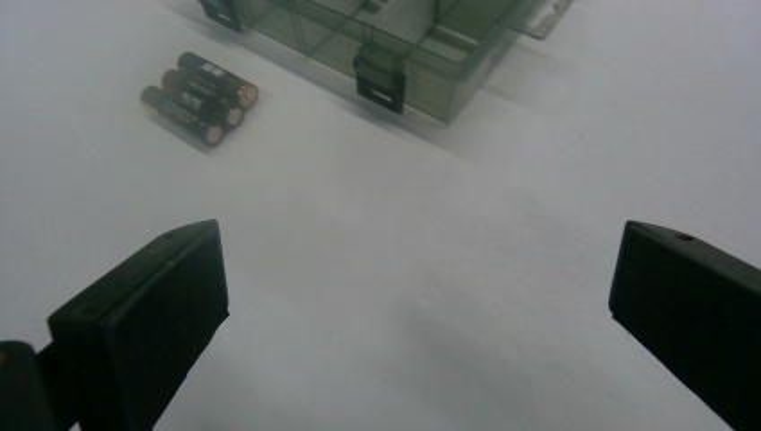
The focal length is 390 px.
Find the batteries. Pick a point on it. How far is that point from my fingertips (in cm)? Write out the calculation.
Where the fingertips would meet: pixel (410, 237), depth ≈ 11.2 cm
Batteries: pixel (196, 97), depth ≈ 20.2 cm
Ahead = object depth - fingertip depth = 20.2 - 11.2 = 9.0 cm
Right of the fingertips ≈ -10.4 cm
Down from the fingertips ≈ -6.7 cm
Total distance = √(ahead² + right² + down²) = √(9.0² + (-10.4)² + (-6.7)²) = 15.3 cm
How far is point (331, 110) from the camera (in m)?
0.211
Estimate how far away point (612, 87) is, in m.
0.210
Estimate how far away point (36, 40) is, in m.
0.247
